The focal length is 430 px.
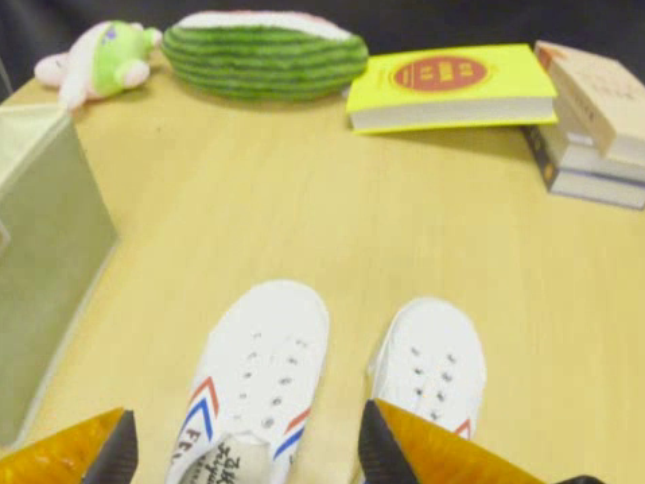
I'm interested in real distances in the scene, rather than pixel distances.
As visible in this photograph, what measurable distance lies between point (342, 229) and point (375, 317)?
0.122 m

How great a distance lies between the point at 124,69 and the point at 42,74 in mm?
232

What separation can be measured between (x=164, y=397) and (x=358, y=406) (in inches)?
6.01

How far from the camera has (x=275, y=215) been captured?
466 mm

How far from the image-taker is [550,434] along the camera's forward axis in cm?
29.4

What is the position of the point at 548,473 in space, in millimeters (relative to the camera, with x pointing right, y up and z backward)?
(198, -211, -267)

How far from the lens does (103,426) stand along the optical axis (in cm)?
11.3

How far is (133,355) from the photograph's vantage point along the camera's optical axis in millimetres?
331

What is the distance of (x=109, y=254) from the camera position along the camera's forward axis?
39.4cm

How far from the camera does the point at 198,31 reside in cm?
51.4

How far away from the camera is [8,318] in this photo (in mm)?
249

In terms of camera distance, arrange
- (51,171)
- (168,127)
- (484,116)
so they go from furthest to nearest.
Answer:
(168,127)
(484,116)
(51,171)

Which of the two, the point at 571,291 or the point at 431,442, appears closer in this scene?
the point at 431,442

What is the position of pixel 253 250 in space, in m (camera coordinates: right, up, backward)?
(-0.068, -0.009, -0.426)

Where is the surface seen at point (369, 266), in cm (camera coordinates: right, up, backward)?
(4.6, -2.7, -42.1)

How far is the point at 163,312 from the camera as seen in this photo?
1.199 feet

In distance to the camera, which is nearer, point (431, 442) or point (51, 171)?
point (431, 442)

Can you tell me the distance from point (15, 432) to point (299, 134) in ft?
1.748

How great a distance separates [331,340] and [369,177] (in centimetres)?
25.3

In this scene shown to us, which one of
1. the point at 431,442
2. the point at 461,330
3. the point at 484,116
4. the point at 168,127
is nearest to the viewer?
the point at 431,442

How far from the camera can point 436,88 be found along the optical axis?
0.536 meters

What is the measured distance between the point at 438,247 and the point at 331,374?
194 millimetres
